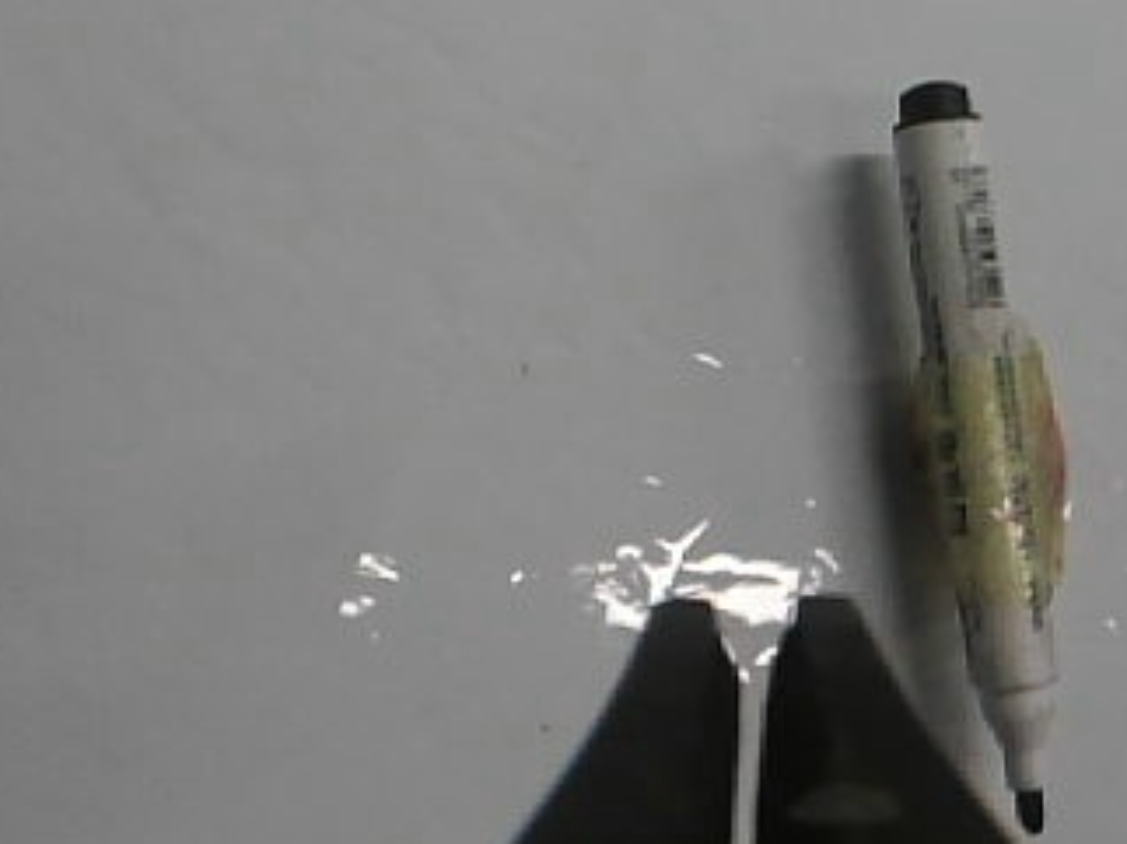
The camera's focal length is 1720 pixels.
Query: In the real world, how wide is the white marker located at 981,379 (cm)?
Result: 2.4 centimeters
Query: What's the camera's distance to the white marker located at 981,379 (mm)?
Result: 293 millimeters
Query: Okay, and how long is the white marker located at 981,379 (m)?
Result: 0.109 meters
